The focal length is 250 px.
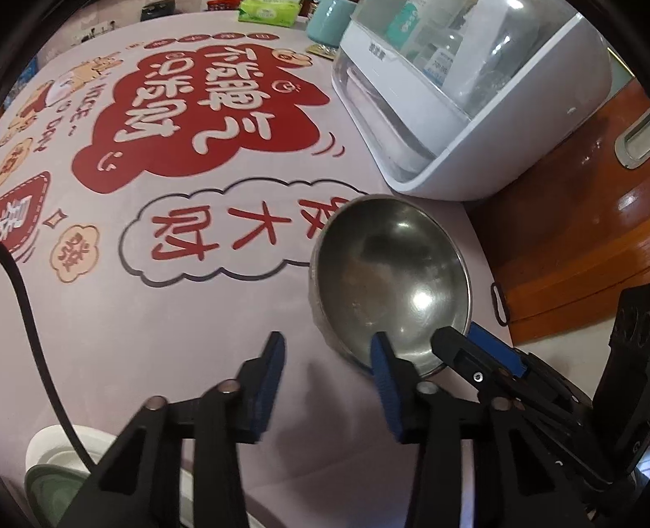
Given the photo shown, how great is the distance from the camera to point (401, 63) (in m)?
0.157

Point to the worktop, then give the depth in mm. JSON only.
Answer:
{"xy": [168, 326], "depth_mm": 138}

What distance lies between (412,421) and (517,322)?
267mm

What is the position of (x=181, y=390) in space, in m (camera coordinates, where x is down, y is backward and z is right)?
(0.078, -0.125, -0.090)

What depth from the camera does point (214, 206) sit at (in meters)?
0.180

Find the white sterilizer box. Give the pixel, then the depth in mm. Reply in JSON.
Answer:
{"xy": [470, 98], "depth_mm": 133}

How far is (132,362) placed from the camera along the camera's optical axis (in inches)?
4.70

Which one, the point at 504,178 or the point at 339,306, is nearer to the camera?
the point at 339,306

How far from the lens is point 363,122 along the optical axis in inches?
10.07

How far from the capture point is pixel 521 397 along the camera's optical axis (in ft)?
0.248

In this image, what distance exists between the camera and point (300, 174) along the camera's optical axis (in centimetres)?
21.8

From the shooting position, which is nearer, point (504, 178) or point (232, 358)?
point (232, 358)

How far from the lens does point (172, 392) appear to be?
12.3 cm

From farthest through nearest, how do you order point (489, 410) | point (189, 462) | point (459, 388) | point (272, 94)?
point (272, 94) → point (459, 388) → point (189, 462) → point (489, 410)

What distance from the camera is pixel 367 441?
0.487 ft

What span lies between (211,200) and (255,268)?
67 millimetres

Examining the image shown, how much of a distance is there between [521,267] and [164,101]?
1.502 ft

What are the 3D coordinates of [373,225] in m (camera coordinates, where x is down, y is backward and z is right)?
(-0.024, -0.159, 0.031)

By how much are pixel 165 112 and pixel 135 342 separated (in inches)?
9.17
